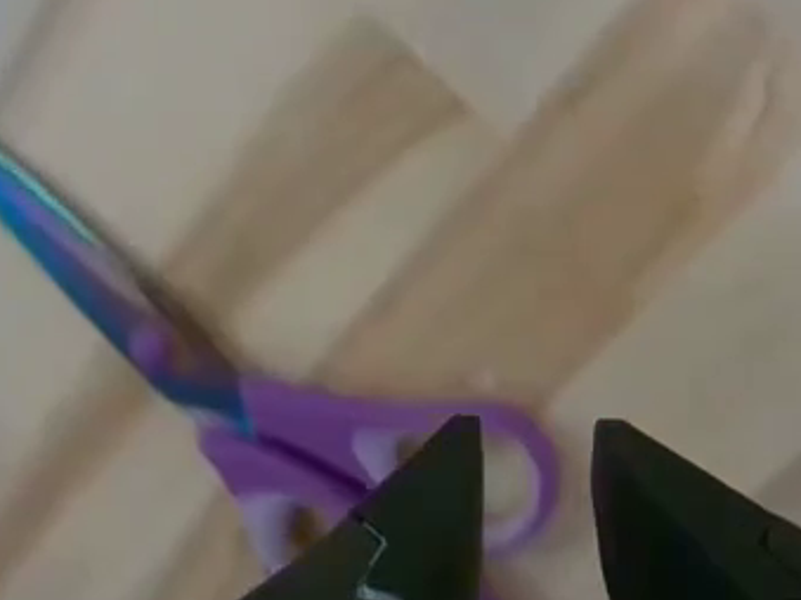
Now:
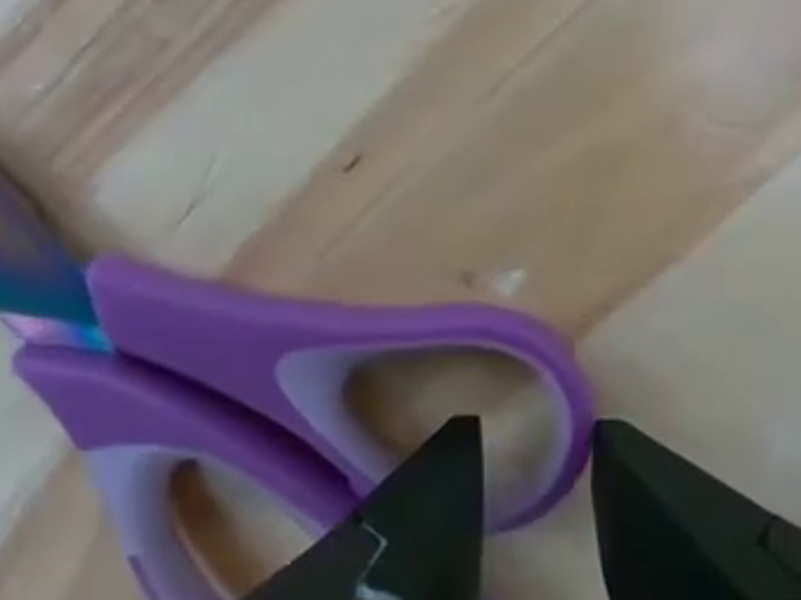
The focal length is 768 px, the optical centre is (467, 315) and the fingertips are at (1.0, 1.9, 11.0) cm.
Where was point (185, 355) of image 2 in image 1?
[299, 435]
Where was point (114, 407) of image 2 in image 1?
[256, 469]
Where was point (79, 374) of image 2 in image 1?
[230, 449]
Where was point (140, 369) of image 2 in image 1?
[273, 447]
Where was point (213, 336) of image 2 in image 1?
[314, 421]
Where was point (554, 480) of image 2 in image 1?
[530, 516]
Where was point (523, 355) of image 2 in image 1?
[503, 431]
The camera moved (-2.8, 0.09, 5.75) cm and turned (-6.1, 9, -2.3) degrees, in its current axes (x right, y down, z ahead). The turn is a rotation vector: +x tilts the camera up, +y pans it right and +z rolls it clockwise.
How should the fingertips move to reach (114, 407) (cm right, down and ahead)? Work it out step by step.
Same point in image 1: (256, 469)
Lens distortion: small
Without the rotation = (256, 469) rotated by (6.1, -9, 2.3) degrees = (119, 380)
Parallax in y = 380 - 407 = -27 px
Pixels from centre = 380 - 315 = 65 px
Depth = (focal length * move down - pixels from centre * move ahead) / parallax = (768 * 0.09 - 65 * 5.75) / (-27) = (69.12 - 373.75) / (-27) = -304.63 / (-27) = 11.3 cm
Right of the camera = (x - centre x) * depth / focal length = (114 - 467) * 11.3 / 768 = -5.2 cm
Down from the camera = (y - centre y) * depth / focal length = (407 - 315) * 11.3 / 768 = 1.4 cm
From the fingertips = (right, down, depth) - fingertips = (-5.2, 1.4, 11.3) - (1.0, 1.9, 11.0) = (-6.2, -0.5, 0.3) cm
Would closing now pinch that exact spot? no
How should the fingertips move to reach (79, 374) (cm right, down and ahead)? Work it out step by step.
Same point in image 1: (230, 449)
Lens distortion: small
Without the rotation = (230, 449) rotated by (6.1, -9, 2.3) degrees = (90, 359)
Parallax in y = 359 - 374 = -15 px
Pixels from centre = 359 - 315 = 44 px
Depth = (focal length * move down - pixels from centre * move ahead) / parallax = (768 * 0.09 - 44 * 5.75) / (-15) = (69.12 - 253) / (-15) = -183.88 / (-15) = 12.3 cm
Right of the camera = (x - centre x) * depth / focal length = (79 - 467) * 12.3 / 768 = -6.2 cm
Down from the camera = (y - centre y) * depth / focal length = (374 - 315) * 12.3 / 768 = 0.9 cm
From the fingertips = (right, down, depth) - fingertips = (-6.2, 0.9, 12.3) - (1.0, 1.9, 11.0) = (-7.2, -1.0, 1.3) cm
Would closing now pinch that exact spot? no
